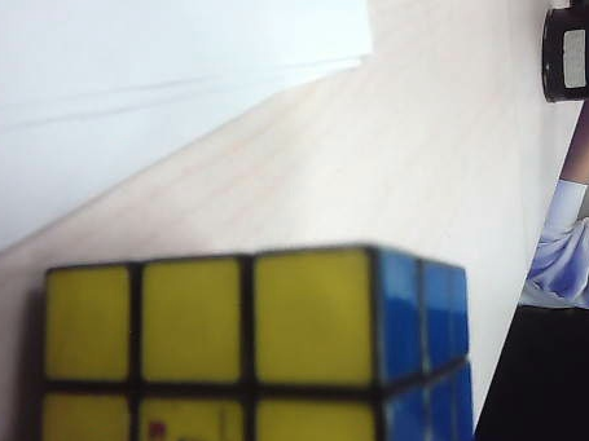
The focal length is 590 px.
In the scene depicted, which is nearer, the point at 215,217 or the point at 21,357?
the point at 21,357

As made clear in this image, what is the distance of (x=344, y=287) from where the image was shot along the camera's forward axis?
7.2 cm

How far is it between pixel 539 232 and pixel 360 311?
44.6 centimetres

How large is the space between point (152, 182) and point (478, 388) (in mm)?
282

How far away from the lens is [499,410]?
2.615 ft

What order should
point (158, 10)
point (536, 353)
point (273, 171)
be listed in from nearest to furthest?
point (158, 10) < point (273, 171) < point (536, 353)

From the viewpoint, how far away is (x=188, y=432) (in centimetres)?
7.9

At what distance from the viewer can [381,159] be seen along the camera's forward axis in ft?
0.674

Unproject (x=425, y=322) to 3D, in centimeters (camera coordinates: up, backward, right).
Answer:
(-1.5, -8.5, 1.9)

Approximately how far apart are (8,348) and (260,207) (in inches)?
2.66

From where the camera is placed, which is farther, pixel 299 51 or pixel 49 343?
pixel 299 51

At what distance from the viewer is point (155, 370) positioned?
0.273 ft

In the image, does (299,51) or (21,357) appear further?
(299,51)

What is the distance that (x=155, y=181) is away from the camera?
4.66 inches

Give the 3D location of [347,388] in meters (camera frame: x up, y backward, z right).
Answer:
(-0.020, -0.070, 0.006)

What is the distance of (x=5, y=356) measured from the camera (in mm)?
95

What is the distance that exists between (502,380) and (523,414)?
0.169ft

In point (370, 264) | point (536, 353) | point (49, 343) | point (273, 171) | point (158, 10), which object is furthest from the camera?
point (536, 353)

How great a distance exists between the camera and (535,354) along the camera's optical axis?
770 millimetres

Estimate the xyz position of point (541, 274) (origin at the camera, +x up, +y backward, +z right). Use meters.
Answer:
(-0.069, -0.720, 0.313)

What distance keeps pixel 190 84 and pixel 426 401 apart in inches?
3.11

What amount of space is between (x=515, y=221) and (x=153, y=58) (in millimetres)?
334

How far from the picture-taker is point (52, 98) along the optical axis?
0.098 meters
